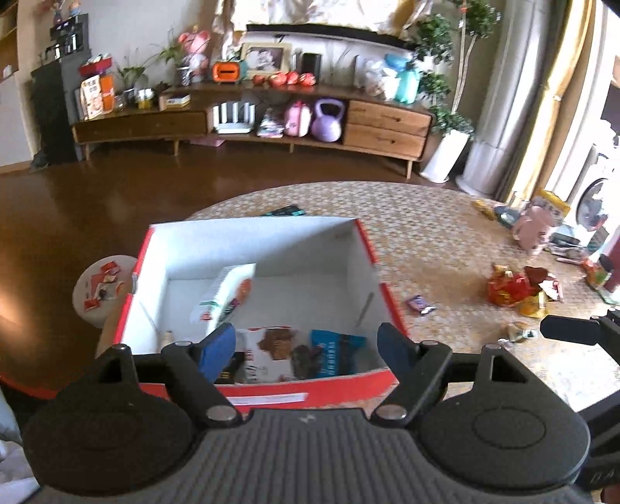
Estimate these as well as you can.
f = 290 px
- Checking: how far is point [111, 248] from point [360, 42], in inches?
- approx 74.2 in
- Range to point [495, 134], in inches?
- 56.5 in.
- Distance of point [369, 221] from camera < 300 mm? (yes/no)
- No
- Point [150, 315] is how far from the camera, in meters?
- It's roughly 0.313 m from the lens.
